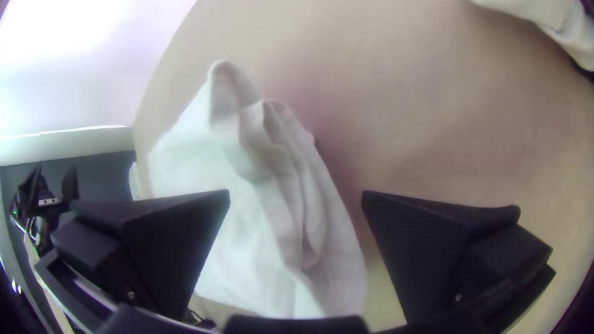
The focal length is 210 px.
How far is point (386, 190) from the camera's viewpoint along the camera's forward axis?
127 millimetres

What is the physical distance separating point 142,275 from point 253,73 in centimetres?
18.3

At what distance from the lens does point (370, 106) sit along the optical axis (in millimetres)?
129

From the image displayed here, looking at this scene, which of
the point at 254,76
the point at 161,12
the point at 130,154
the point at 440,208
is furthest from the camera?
the point at 130,154

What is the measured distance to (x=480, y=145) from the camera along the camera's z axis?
89mm

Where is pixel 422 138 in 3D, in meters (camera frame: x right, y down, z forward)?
(0.075, -0.002, 0.111)

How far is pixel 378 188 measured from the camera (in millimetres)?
131

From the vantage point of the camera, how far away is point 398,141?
0.395 ft

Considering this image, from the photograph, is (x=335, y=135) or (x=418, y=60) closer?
(x=418, y=60)

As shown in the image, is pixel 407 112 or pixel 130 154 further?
pixel 130 154

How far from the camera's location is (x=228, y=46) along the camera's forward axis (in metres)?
0.213

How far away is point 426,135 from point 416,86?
3.0cm

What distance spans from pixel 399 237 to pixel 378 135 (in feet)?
0.238

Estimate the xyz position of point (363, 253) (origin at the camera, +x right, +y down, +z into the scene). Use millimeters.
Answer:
(50, 84, 139)

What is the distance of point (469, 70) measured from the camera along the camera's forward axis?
88 mm

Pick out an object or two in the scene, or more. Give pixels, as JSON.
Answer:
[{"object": "shirt", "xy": [247, 185]}]

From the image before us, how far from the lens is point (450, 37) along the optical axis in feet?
0.299

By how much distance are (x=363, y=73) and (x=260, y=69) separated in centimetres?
9.7
